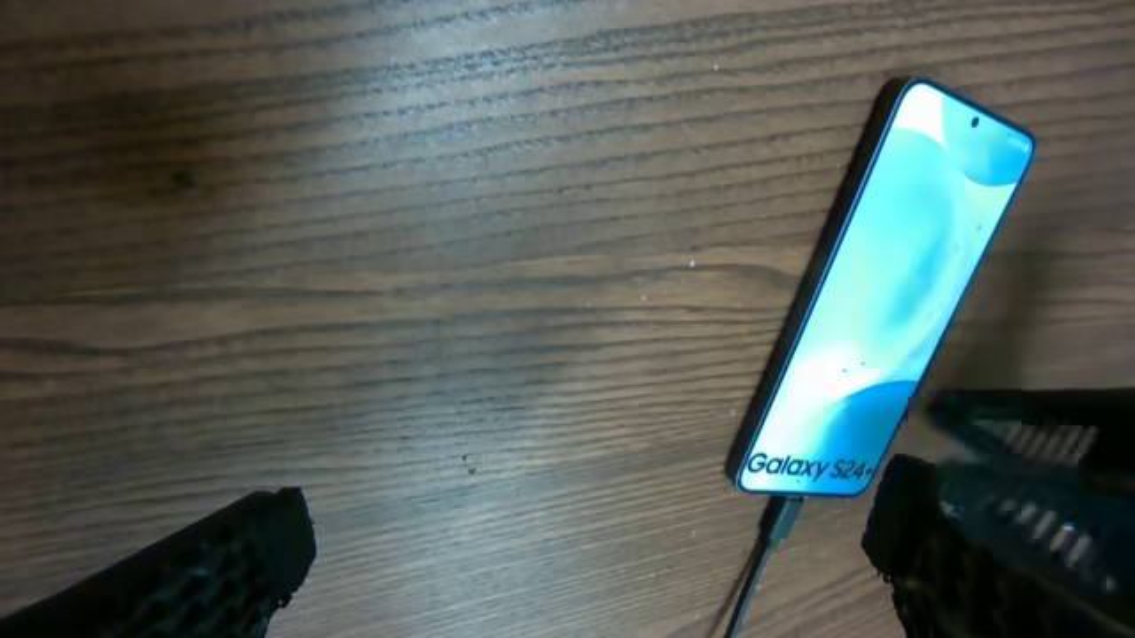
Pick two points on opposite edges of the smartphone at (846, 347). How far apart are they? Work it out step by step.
Physical size ≈ 15.6 cm
Endpoints: (775, 491), (969, 101)
Size in pixels = √((969 - 775)² + (491 - 101)²) = 436 px
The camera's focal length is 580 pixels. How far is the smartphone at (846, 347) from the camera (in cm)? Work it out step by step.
Depth = focal length × physical size / size in pixels = 580 × 15.6 / 436 = 20.8 cm
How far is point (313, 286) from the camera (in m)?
0.15
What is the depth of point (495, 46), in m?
0.14
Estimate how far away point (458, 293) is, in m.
0.16
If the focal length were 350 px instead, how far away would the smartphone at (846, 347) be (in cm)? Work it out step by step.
Depth = focal length × physical size / size in pixels = 350 × 15.6 / 436 = 12.5 cm
